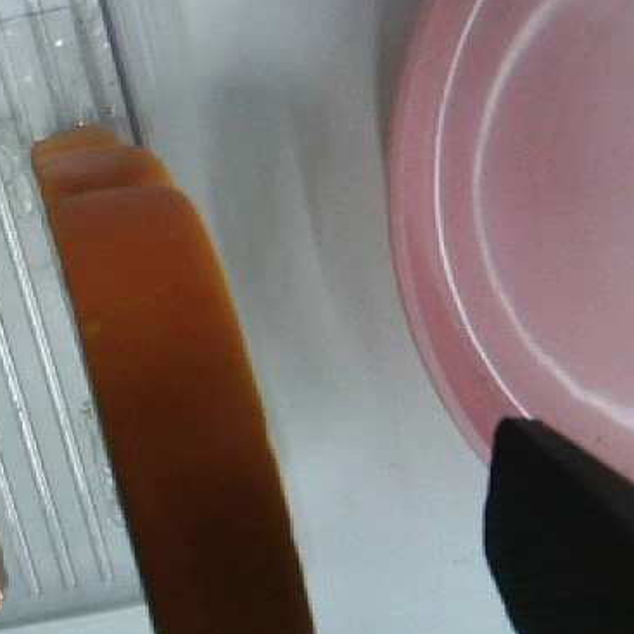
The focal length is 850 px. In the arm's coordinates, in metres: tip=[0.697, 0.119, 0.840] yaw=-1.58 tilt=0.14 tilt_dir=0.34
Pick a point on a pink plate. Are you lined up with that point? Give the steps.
Pink plate: pixel (583, 159)
Where the gripper would land: (220, 483)
Error right in the picture ≈ 0.086 m
Error up in the picture ≈ 0.036 m
Picture right, in the arm's axes = (cos(yaw), sin(yaw)) = (cos(-1.58), sin(-1.58)) = (-0.009, -1.000)
Picture up, in the arm's axes = (-sin(yaw), cos(yaw)) = (1.000, -0.009)
Move = error right · picture right + error up · picture up = 0.086 · (-0.009, -1.000) + 0.036 · (1.000, -0.009) = (0.035, -0.086) m
Target = tip + move = (0.697, 0.119) + (0.035, -0.086) = (0.732, 0.033) m
Length of the move = √(0.035² + (-0.086)²) = 0.093 m
Lined up (within 0.02 m)? 0.093 ≥ 0.02, so no
